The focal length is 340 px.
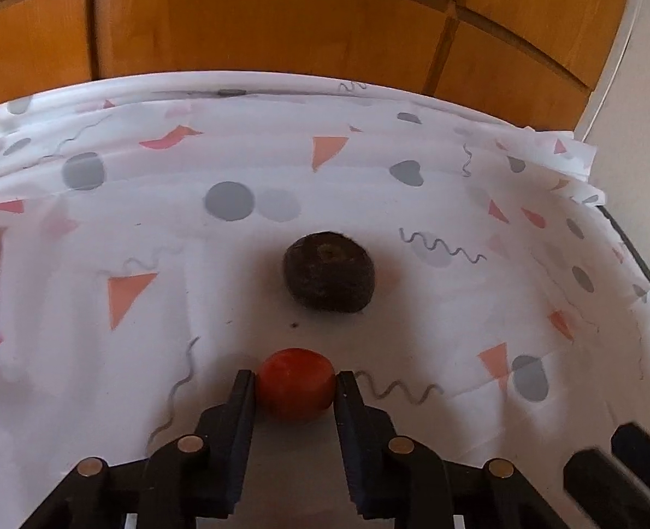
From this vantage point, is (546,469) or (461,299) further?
(461,299)

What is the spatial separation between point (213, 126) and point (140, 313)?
0.569 ft

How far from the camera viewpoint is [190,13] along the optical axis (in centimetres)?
23.7

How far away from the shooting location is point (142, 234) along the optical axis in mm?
159

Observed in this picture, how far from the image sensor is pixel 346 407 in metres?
0.096

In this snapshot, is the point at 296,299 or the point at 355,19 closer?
the point at 296,299

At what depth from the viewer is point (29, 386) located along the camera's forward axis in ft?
0.289

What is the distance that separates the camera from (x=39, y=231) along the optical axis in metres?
0.138

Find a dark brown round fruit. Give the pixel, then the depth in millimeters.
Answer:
[328, 280], 146 millimeters

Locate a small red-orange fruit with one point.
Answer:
(295, 391)

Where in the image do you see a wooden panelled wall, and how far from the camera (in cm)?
[269,15], 26.4 cm

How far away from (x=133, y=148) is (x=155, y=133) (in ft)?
0.206

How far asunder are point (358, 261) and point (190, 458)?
0.112m

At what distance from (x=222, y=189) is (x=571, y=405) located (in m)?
0.251

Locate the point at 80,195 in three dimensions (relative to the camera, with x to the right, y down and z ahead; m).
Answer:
(-0.149, -0.047, 0.165)

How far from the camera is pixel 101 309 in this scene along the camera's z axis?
12.4 centimetres

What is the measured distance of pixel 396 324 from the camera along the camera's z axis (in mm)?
161

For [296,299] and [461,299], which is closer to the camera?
[296,299]

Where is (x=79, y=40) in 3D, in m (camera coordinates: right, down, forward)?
(-0.229, -0.230, 0.206)

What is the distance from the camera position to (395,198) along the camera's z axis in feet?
0.761
